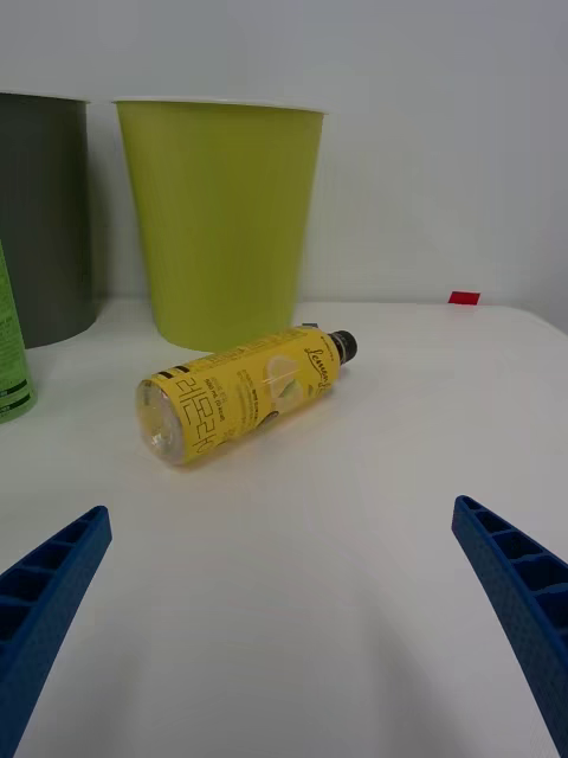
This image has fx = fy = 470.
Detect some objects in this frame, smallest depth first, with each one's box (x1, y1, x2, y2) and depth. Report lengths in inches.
yellow lemonade bottle: [136, 327, 357, 464]; 11.5 in
yellow-green bin: [116, 99, 323, 352]; 15.7 in
dark gray bin: [0, 92, 96, 348]; 17.2 in

